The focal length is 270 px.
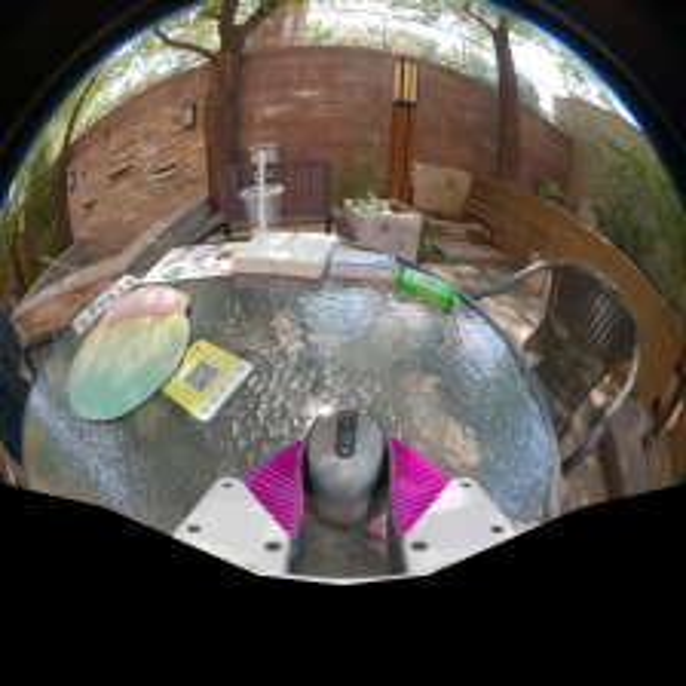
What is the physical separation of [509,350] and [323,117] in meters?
3.316

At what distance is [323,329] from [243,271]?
0.197 m

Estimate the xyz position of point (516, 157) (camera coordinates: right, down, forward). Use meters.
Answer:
(2.086, -2.228, 2.080)

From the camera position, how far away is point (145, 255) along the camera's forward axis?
1355 millimetres

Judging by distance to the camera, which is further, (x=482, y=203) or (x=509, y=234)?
(x=482, y=203)

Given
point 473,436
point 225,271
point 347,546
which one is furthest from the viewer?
point 225,271

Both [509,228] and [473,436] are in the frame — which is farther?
[509,228]

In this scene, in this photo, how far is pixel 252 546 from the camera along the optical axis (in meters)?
0.059

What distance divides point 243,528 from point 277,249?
1.359 ft

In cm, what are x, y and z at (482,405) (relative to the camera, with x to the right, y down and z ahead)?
(13.8, 6.3, 23.6)

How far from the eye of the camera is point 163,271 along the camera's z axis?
42.7 centimetres

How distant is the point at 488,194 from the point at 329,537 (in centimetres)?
360.1

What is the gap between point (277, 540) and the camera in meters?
0.064

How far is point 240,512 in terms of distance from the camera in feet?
0.248

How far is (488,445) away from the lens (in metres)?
0.203

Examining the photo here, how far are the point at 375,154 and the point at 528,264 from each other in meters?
2.187

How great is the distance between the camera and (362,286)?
385 millimetres

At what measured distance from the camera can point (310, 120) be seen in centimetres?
228.3

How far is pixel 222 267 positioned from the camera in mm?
423

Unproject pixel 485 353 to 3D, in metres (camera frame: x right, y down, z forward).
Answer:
(0.171, 0.014, 0.291)

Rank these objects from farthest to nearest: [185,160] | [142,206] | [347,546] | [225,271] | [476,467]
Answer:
[142,206] > [185,160] > [225,271] > [476,467] > [347,546]

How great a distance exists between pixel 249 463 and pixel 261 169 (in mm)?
500

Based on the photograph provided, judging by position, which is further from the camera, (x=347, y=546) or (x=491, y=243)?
(x=491, y=243)
